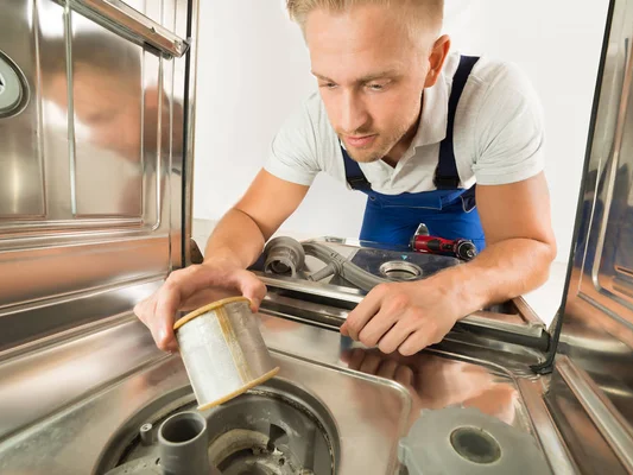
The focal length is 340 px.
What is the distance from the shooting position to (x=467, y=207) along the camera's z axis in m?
1.29

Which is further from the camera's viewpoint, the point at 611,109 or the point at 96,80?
the point at 96,80

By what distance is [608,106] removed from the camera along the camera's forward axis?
343 mm

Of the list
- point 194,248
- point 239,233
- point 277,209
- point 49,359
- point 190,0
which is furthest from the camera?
point 277,209

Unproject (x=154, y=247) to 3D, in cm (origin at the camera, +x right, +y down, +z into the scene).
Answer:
(-30, 2, 64)

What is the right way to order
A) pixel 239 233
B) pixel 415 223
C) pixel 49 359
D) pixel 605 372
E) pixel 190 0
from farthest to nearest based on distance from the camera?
pixel 415 223, pixel 239 233, pixel 190 0, pixel 49 359, pixel 605 372

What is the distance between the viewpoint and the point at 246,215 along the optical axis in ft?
3.30

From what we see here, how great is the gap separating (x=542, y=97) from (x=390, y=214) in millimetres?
1048

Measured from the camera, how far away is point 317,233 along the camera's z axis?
2.21 meters

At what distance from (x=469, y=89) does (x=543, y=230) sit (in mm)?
405

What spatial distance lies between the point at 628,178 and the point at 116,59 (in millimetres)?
668

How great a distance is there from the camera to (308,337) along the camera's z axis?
531 millimetres

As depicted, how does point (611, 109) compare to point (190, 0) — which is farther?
point (190, 0)

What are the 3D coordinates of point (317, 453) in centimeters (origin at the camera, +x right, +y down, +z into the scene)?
(0, 25, 39)

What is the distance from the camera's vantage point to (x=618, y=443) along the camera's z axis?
0.91ft

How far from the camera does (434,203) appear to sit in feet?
3.95

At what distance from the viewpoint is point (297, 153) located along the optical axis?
1.06 meters

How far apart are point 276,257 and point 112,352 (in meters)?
0.37

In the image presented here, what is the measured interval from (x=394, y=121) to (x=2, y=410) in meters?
0.79

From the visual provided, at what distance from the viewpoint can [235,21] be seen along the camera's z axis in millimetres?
1891

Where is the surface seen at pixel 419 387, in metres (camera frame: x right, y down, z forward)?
(0.13, 0.19, 0.42)

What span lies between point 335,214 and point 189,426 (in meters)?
1.88

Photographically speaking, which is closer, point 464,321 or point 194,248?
point 464,321
